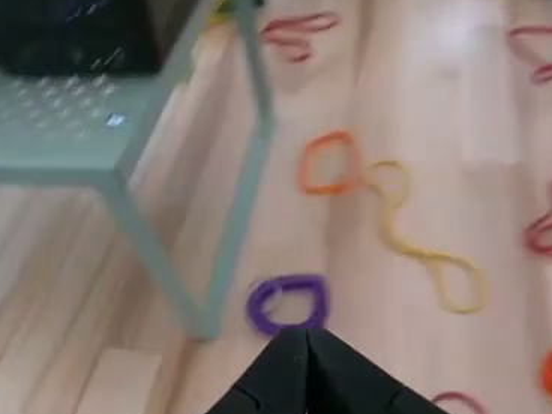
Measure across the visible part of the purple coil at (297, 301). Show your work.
Actual size ~ 5.5 cm
Opposite edges: (247, 311), (329, 295)
Size in pixels = sqrt((329 - 247)**2 + (311 - 295)**2) = 84 px
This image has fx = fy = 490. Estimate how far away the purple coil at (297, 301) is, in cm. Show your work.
Distance from the camera = focal length * actual size / size in pixels = 490 * 5.5 / 84 = 32.1 cm
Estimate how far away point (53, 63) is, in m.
0.223
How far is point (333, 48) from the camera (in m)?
0.477
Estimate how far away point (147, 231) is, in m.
0.228
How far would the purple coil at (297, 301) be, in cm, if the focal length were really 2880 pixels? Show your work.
Distance from the camera = focal length * actual size / size in pixels = 2880 * 5.5 / 84 = 188.6 cm
